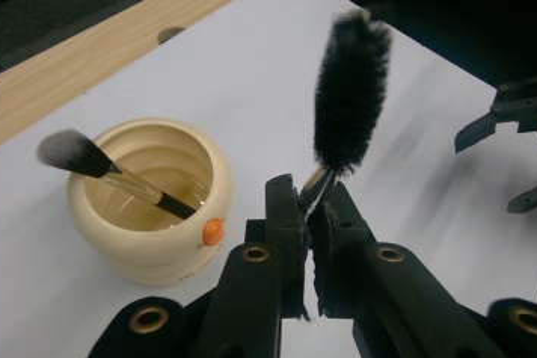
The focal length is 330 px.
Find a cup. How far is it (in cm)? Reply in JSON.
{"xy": [156, 246], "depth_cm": 18.9}
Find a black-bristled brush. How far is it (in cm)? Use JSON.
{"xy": [70, 153], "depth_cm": 17.6}
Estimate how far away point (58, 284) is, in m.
0.251
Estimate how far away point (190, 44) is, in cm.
40.1
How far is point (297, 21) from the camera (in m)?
0.465
